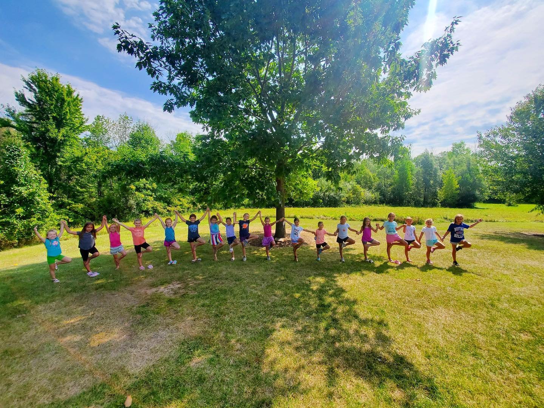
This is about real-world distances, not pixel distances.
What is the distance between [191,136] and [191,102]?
34.3 m

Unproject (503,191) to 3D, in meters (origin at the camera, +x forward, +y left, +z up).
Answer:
(17.97, -18.95, 1.05)

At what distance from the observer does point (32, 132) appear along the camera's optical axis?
74.9 ft

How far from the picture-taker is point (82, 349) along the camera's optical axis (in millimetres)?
4273

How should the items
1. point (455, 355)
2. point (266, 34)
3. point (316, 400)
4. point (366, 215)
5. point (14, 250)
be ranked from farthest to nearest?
point (366, 215) > point (14, 250) > point (266, 34) > point (455, 355) > point (316, 400)

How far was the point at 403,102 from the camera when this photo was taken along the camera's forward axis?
10328 millimetres

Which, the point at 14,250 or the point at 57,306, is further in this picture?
the point at 14,250

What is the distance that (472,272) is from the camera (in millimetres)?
8188

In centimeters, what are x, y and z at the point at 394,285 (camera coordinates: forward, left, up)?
(706, -395, -262)

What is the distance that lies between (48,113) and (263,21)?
28.2 m

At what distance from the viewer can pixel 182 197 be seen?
106ft

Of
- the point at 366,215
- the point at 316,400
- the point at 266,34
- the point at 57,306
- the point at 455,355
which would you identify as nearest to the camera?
the point at 316,400

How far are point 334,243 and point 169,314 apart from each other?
10.2 metres

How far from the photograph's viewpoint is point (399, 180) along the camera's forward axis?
168 ft

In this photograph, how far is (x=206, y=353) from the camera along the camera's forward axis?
411 centimetres

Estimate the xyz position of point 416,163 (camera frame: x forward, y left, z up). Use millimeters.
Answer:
(54156, -35509, 9959)

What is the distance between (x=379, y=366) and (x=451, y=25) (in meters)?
11.0

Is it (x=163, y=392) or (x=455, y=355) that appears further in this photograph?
(x=455, y=355)

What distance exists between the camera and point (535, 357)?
402 centimetres

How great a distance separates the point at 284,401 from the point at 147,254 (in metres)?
10.5

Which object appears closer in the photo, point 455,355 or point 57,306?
point 455,355

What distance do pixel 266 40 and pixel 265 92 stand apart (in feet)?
6.79

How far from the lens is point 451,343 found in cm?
439
